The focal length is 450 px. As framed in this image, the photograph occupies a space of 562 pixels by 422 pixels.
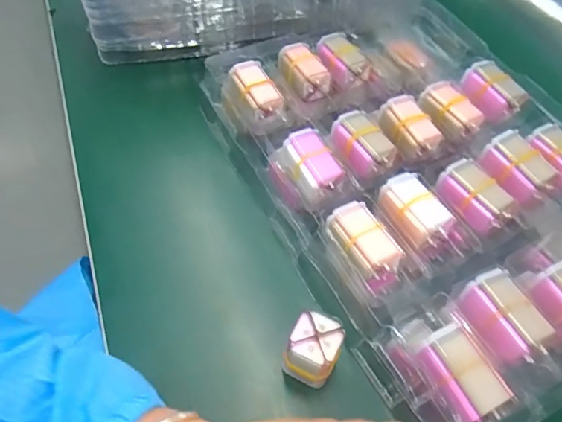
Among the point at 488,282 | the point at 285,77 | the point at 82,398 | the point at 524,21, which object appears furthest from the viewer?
the point at 524,21

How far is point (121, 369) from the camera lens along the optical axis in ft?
0.94

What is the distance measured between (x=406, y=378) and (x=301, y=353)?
81mm

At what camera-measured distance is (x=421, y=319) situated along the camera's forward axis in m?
0.33

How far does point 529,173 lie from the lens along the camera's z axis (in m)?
0.38

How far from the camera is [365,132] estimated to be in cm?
39.5

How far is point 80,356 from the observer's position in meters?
0.28

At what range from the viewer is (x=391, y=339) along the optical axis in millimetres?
331

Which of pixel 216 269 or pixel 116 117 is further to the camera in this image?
pixel 116 117

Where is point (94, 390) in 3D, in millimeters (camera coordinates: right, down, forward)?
(-111, 106, 265)

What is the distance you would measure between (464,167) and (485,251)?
7.4cm

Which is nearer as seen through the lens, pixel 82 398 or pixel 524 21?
pixel 82 398

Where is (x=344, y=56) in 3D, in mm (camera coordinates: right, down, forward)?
(64, -157, 458)

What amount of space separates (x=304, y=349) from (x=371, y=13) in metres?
0.46

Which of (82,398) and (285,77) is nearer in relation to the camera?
(82,398)

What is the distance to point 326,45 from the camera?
47.4cm

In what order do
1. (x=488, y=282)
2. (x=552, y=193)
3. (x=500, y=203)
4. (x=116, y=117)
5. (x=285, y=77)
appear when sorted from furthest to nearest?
(x=116, y=117), (x=285, y=77), (x=552, y=193), (x=500, y=203), (x=488, y=282)

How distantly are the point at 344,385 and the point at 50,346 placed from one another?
8.65 inches

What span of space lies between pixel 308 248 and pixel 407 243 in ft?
0.26

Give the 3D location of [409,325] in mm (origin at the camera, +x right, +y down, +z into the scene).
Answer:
(96, 85, 333)

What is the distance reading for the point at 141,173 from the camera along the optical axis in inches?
19.58

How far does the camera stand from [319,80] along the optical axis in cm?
44.5

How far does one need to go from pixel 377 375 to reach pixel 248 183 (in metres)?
0.22
